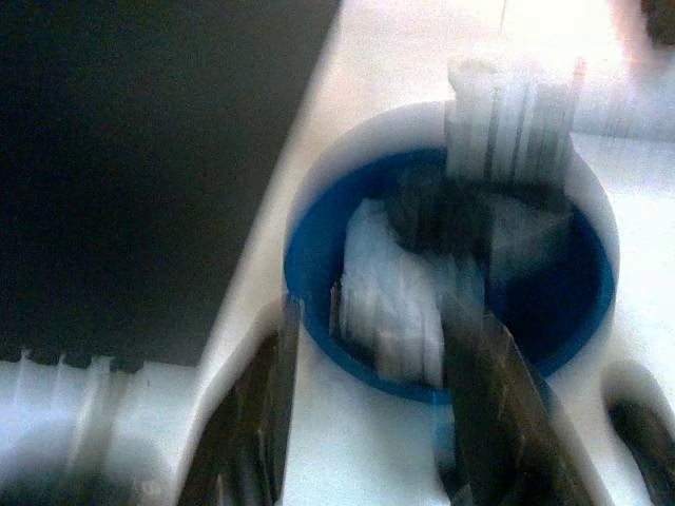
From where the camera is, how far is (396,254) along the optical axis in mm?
486

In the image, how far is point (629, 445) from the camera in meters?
0.553

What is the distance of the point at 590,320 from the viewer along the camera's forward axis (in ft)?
1.204

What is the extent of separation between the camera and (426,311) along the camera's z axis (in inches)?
18.12

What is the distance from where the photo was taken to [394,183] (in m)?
0.492

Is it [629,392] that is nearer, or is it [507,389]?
[507,389]

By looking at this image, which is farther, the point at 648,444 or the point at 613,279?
the point at 648,444

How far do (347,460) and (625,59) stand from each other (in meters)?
0.825

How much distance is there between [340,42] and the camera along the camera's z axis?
878mm

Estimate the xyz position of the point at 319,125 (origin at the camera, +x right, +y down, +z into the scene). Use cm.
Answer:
(-4.2, -23.8, 81.2)

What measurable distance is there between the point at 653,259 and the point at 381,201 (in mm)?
435

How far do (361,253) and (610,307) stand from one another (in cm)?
24.7

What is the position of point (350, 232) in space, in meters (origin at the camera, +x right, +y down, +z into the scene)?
(0.011, -0.024, 0.513)

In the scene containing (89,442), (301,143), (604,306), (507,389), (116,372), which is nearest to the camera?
(507,389)

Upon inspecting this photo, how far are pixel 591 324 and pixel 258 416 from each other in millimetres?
365

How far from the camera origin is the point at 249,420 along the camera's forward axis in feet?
0.238

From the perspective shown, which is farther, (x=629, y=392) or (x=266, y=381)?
(x=629, y=392)

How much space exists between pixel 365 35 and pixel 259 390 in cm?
93.1

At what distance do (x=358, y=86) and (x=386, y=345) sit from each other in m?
0.560

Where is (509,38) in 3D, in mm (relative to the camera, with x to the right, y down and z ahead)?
(324, -413, 834)

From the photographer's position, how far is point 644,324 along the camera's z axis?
607mm

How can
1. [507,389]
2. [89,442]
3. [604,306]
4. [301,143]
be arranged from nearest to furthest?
[507,389]
[604,306]
[89,442]
[301,143]

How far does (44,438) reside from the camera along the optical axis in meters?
0.558
